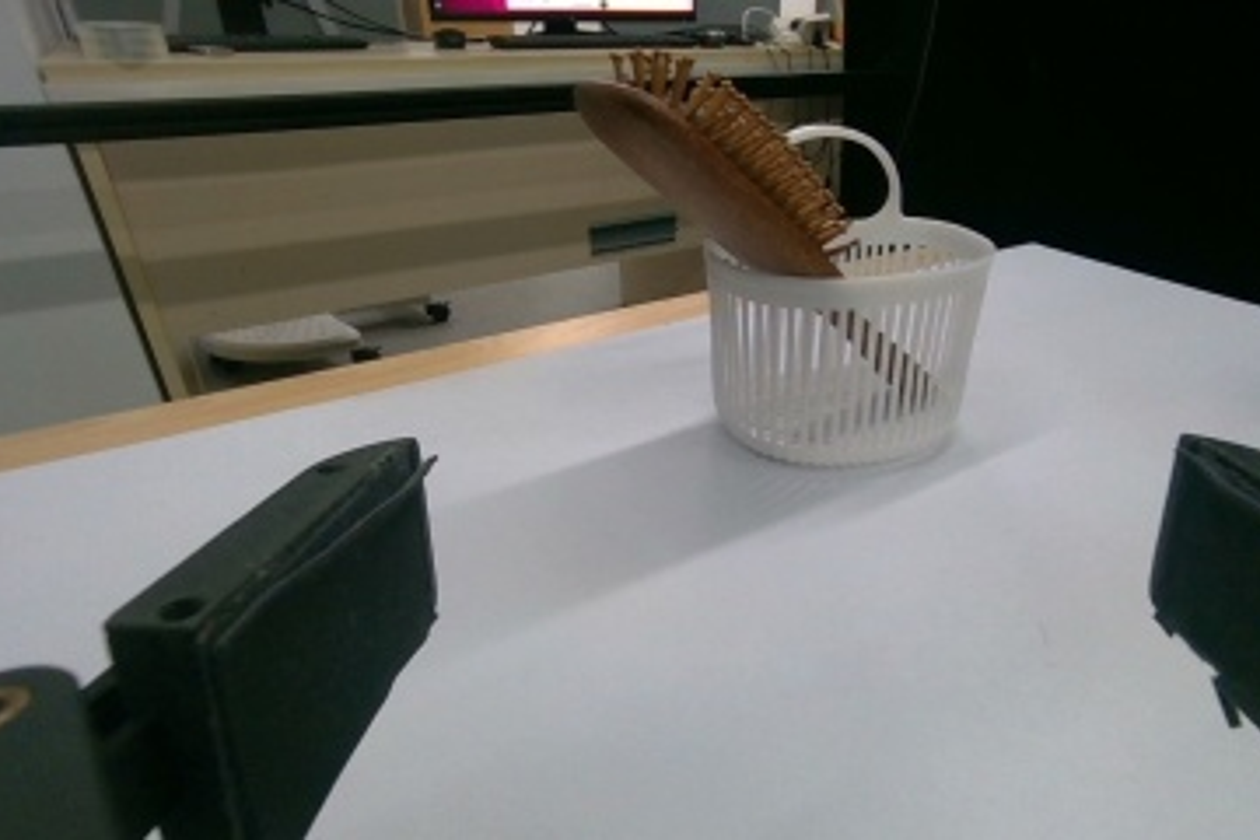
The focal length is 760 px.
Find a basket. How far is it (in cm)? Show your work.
Position in the image: (838, 351)
Opposite edges: (707, 270), (974, 330)
Size in pixels = sqrt((974 - 707)^2 + (330 - 270)^2) = 274 px
Actual size: about 12.6 cm
Depth = focal length * actual size / size in pixels = 760 * 12.6 / 274 = 34.9 cm
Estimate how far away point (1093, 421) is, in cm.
40.6
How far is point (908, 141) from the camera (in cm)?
148.1
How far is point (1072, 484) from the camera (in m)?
0.350
